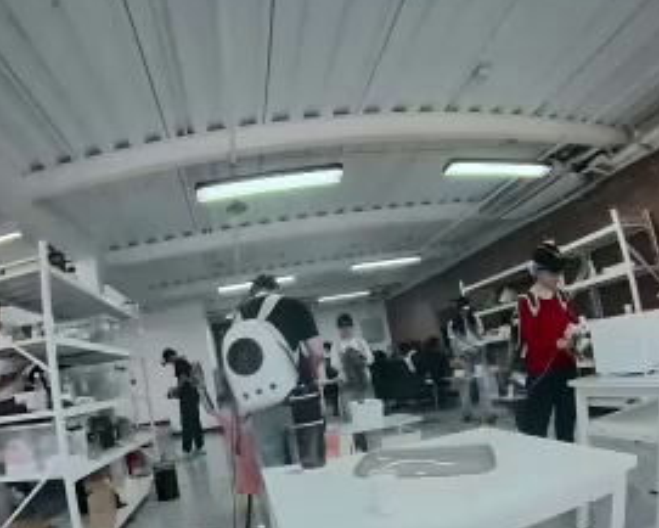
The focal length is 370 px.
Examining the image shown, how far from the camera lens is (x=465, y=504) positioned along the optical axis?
25.71 inches

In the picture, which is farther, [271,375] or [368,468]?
[271,375]

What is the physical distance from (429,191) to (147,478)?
4.720 m

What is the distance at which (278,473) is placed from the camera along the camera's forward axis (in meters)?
0.983

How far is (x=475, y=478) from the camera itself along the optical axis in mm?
791

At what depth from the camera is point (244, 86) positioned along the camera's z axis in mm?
2451

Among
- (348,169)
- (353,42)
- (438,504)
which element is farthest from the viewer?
(348,169)

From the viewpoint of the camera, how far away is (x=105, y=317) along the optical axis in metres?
2.703

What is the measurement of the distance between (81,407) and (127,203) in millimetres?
2258

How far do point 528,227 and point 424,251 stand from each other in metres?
1.576

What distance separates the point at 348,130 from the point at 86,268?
3062mm

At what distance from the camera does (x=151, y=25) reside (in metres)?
1.761

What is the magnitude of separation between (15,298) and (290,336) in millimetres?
1968

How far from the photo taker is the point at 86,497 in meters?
1.793

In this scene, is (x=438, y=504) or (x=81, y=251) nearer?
(x=438, y=504)

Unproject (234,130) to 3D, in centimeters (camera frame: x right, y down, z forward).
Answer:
(-64.9, -100.7, 268.1)

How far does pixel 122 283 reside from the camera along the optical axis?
4583mm

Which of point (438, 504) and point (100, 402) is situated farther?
point (100, 402)

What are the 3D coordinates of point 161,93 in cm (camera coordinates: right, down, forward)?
(-102.2, -118.0, 224.5)

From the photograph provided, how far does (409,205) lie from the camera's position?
5280mm

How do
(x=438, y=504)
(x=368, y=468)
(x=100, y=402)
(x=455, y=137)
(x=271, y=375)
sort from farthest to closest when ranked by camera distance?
(x=455, y=137) → (x=100, y=402) → (x=271, y=375) → (x=368, y=468) → (x=438, y=504)

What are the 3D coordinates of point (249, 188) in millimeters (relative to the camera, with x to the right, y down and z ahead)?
(-622, -623, 2986)

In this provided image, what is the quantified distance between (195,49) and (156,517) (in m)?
3.430
